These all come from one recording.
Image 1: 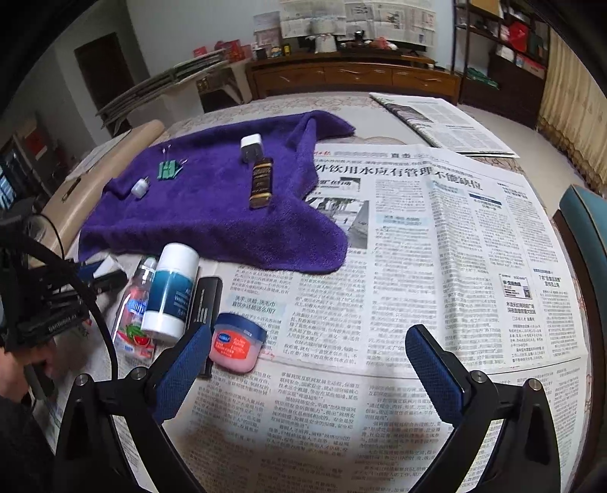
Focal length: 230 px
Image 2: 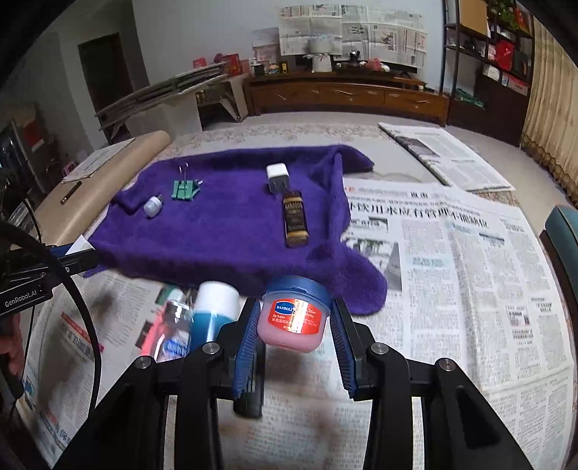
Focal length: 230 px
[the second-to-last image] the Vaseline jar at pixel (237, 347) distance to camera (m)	0.134
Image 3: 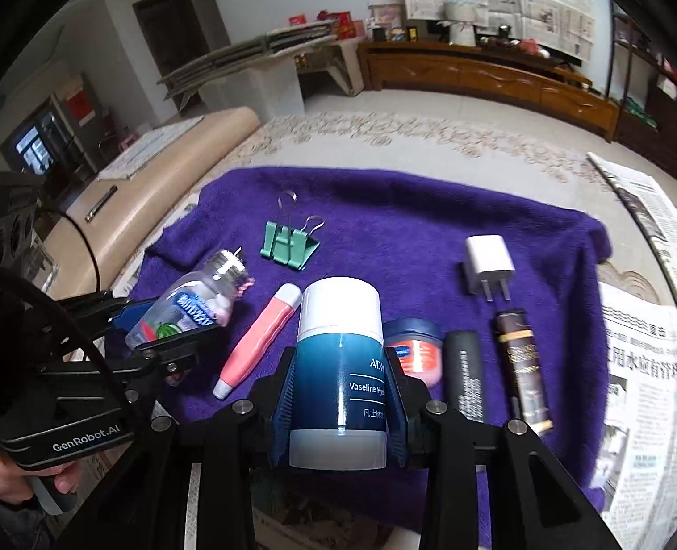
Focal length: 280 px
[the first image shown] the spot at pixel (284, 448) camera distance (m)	0.110
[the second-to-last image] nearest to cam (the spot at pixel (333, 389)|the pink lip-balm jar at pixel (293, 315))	pink lip-balm jar at pixel (293, 315)
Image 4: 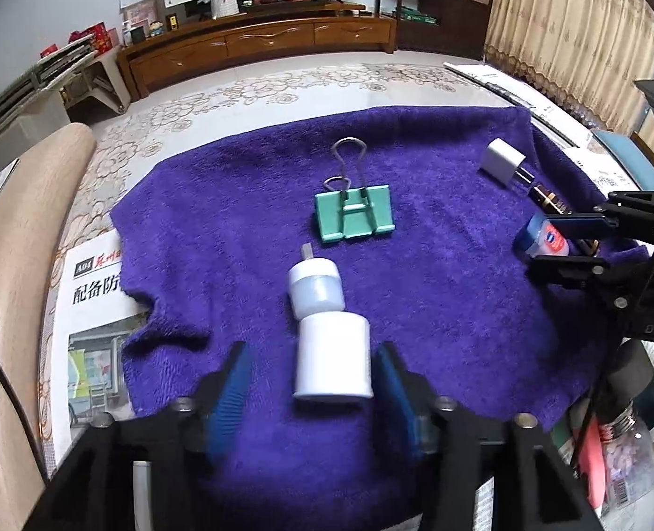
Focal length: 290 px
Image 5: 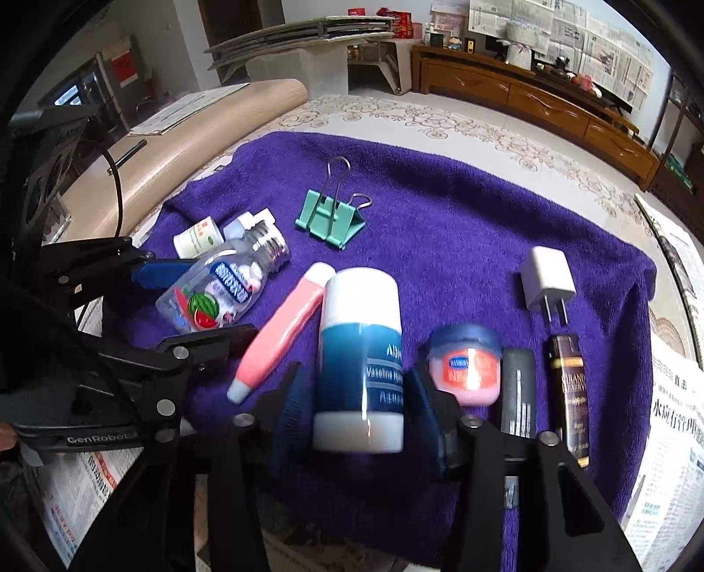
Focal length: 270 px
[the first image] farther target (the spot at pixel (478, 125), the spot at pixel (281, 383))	spot at pixel (478, 125)
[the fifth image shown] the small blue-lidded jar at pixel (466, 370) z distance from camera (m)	0.105
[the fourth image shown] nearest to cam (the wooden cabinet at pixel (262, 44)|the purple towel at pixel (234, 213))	purple towel
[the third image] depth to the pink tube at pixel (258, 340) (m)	0.161
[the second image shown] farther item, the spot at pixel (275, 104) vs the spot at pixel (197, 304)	spot at pixel (275, 104)
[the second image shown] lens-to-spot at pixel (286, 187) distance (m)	0.287
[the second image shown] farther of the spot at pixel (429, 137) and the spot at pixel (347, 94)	spot at pixel (347, 94)
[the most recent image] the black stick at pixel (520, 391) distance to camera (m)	0.105
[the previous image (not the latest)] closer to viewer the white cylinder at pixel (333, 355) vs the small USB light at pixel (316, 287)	white cylinder
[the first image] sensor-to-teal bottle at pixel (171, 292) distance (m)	0.150
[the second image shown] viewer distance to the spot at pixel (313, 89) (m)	1.695
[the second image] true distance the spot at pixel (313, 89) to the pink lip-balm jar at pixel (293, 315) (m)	2.057
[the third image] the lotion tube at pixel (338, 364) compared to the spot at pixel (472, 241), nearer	lotion tube at pixel (338, 364)
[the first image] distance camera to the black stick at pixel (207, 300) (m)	0.165
